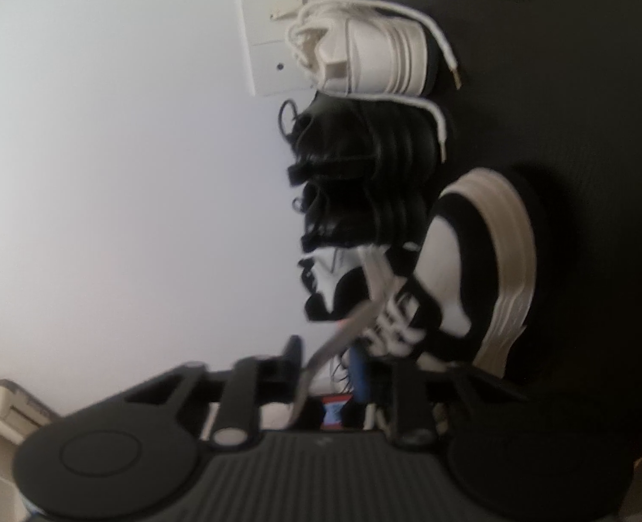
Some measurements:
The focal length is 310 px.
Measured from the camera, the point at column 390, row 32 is 21.7 cm away.
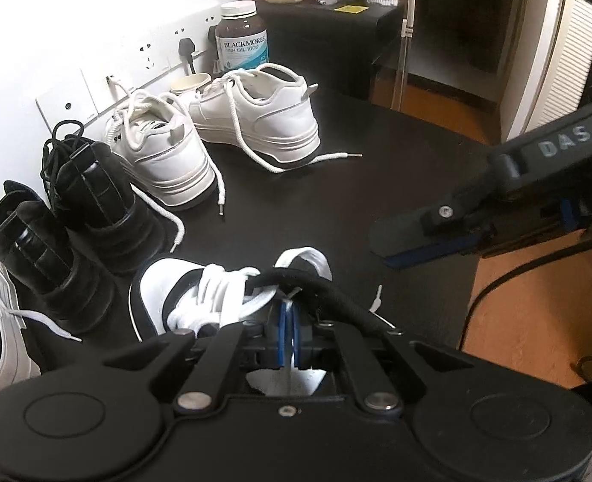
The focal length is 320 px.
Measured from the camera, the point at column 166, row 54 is 49.4 cm away.
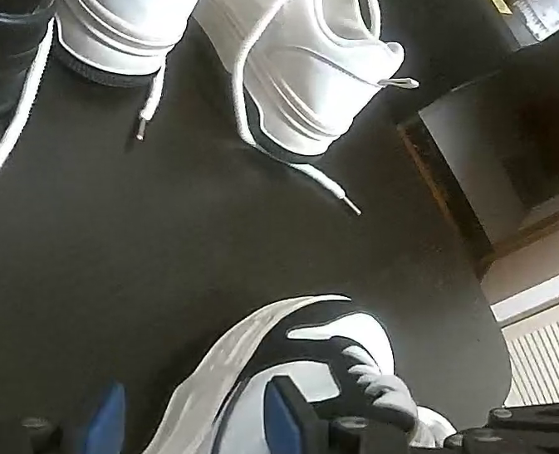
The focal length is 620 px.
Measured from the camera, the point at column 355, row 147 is 55.4 cm away.
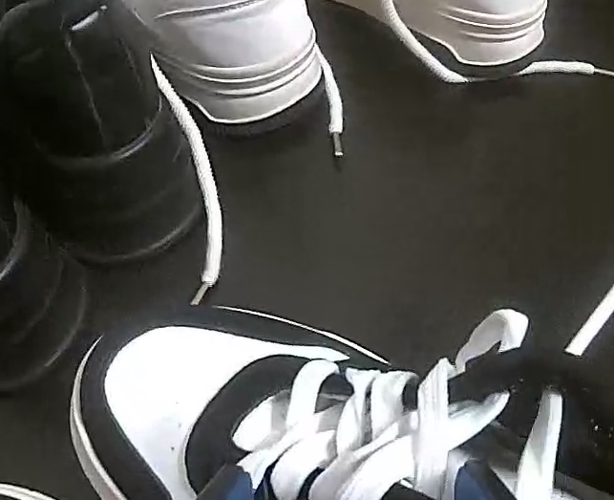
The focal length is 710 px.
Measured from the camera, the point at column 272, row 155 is 39.9 cm away.
